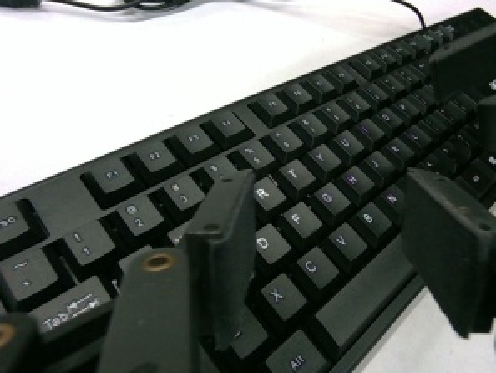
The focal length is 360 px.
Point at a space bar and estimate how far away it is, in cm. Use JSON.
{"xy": [351, 310], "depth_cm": 13.9}
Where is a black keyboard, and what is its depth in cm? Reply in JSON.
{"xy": [331, 134], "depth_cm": 19.5}
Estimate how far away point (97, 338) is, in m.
0.064
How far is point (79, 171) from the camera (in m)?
0.144
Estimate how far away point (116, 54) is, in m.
0.220
